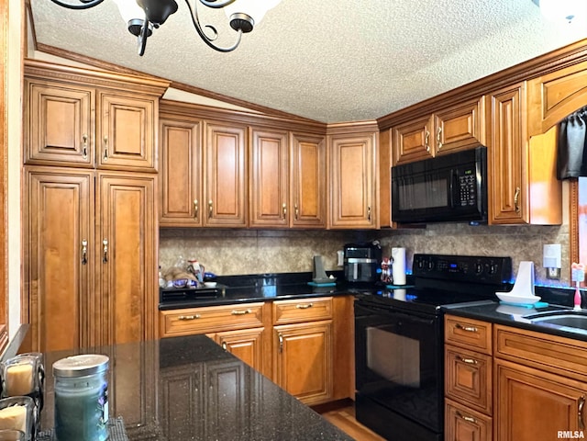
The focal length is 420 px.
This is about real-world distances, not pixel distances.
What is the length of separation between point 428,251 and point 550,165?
44.8 inches

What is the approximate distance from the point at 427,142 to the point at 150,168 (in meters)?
1.85

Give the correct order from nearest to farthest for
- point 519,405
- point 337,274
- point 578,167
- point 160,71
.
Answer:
point 519,405
point 578,167
point 160,71
point 337,274

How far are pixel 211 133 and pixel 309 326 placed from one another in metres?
1.56

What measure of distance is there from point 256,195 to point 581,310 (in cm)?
214

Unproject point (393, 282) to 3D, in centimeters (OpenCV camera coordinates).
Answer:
(79, 49, 334)

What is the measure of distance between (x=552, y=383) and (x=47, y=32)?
10.6ft

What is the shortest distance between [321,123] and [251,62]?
980 millimetres

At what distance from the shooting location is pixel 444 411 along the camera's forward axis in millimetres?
2330

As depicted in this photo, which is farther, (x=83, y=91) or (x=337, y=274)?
(x=337, y=274)

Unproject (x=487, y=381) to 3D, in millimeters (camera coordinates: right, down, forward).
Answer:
(976, 810, 2109)

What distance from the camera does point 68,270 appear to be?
7.73 feet

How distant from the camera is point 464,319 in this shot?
224cm

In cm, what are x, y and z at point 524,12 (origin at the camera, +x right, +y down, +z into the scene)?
(105, -95, 191)

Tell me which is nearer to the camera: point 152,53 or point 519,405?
point 519,405

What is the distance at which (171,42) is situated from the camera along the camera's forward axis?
7.98 ft

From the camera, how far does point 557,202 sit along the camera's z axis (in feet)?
7.93

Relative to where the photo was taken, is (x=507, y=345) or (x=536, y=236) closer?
(x=507, y=345)

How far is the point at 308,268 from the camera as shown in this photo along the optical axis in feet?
12.2

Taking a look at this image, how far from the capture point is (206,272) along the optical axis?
3256 mm

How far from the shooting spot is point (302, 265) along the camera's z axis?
3.69m

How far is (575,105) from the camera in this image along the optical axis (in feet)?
6.88

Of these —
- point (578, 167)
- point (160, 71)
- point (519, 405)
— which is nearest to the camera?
point (519, 405)
